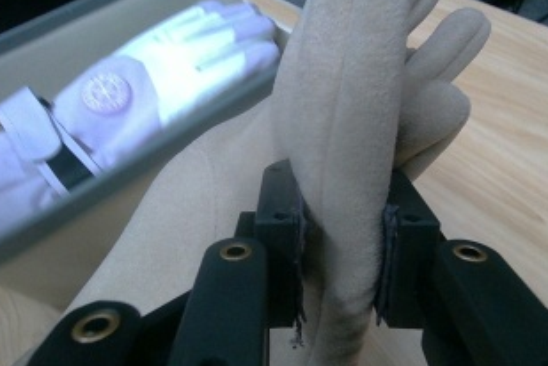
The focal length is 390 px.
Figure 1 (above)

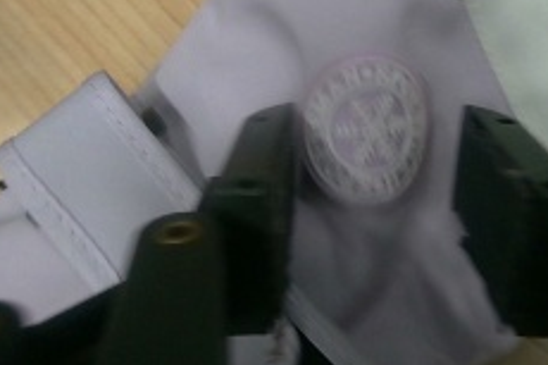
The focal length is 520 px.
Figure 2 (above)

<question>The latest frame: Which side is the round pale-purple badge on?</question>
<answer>right</answer>
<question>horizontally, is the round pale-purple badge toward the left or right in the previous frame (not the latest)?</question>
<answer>left</answer>
